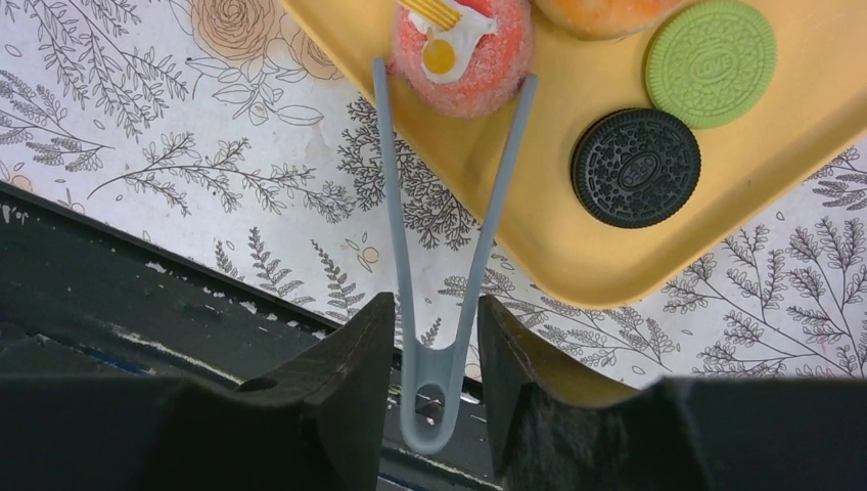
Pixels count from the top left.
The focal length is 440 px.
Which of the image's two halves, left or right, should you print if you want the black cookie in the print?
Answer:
right
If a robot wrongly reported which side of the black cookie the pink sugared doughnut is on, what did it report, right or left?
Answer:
right
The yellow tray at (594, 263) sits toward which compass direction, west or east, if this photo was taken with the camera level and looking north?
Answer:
east
